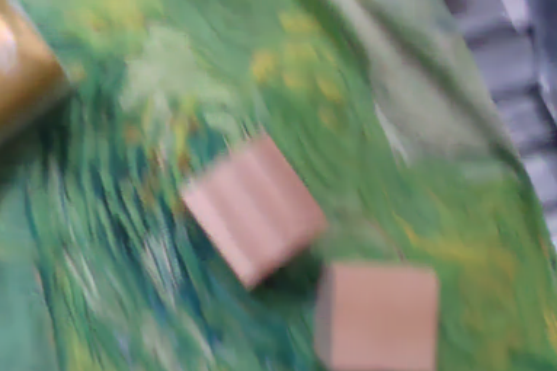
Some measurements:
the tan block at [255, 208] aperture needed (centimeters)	5.7
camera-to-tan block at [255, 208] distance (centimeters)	34.8
